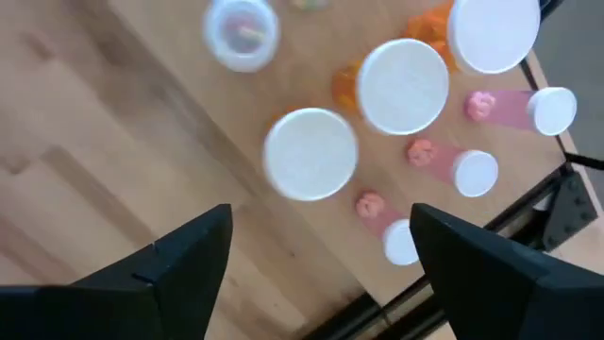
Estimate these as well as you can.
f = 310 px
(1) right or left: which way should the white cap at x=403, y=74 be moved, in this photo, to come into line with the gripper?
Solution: left
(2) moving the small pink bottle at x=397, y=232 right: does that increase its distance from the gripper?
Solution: yes
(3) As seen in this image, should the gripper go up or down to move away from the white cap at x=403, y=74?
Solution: down
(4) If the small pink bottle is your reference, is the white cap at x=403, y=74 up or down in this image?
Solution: up
